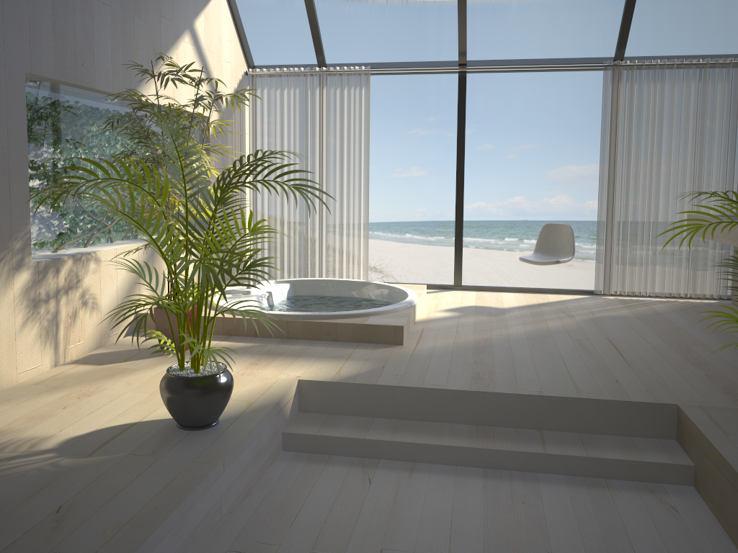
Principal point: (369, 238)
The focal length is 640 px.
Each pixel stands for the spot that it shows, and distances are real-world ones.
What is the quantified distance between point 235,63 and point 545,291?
3579 mm

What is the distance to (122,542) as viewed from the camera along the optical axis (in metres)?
1.80

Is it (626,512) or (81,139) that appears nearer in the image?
(626,512)

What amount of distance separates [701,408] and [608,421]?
0.41 metres

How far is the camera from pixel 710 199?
5518 millimetres

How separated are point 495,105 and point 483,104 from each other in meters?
0.30

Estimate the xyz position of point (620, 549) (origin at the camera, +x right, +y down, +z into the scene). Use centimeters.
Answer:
(89, 110, 225)

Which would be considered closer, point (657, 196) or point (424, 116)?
point (657, 196)

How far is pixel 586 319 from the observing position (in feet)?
15.9

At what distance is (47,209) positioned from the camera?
3.48 metres

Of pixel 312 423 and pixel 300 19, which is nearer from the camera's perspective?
pixel 312 423

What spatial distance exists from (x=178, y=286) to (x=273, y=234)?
3.70m

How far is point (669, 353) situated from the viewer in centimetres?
386

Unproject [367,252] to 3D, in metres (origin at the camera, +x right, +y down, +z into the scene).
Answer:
(-0.02, 0.14, 6.12)

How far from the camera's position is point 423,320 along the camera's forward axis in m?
4.75

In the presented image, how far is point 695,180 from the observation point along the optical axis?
558 centimetres

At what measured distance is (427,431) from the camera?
3.06 m

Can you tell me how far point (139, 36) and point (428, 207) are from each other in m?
12.4

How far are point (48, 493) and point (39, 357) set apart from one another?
1491 millimetres

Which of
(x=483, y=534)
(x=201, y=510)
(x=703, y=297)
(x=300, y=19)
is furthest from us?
(x=300, y=19)

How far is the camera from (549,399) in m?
3.07

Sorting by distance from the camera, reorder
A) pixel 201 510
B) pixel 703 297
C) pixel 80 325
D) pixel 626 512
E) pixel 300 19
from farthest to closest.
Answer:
pixel 300 19 → pixel 703 297 → pixel 80 325 → pixel 626 512 → pixel 201 510

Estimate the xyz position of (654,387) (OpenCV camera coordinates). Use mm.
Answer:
(1441, 754, 3216)
